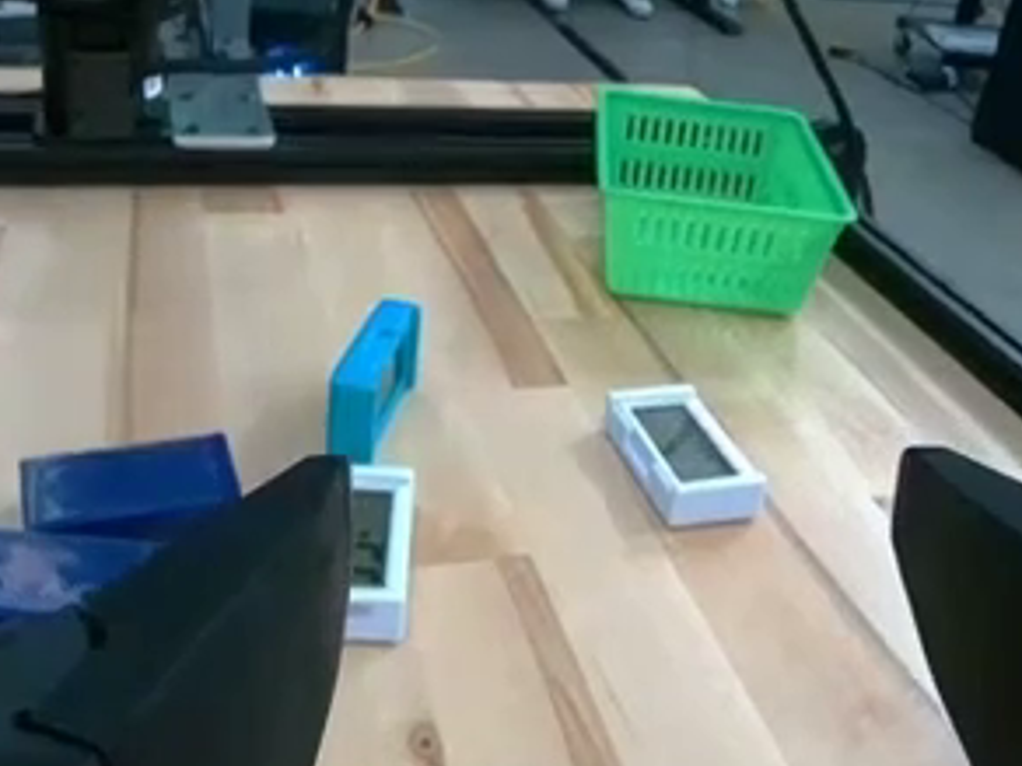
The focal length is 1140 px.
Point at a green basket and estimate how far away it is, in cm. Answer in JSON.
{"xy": [684, 211], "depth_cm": 50.1}
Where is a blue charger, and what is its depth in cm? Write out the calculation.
Location: (124, 491)
Edges: (21, 507), (236, 479)
Apparent size = √((236 - 21)² + (507 - 479)²) = 217 px
Real size ≈ 6.1 cm
Depth = focal length × real size / apparent size = 1140 × 6.1 / 217 = 32.0 cm
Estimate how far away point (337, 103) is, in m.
0.671
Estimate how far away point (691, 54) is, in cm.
382.0
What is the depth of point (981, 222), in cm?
306.6
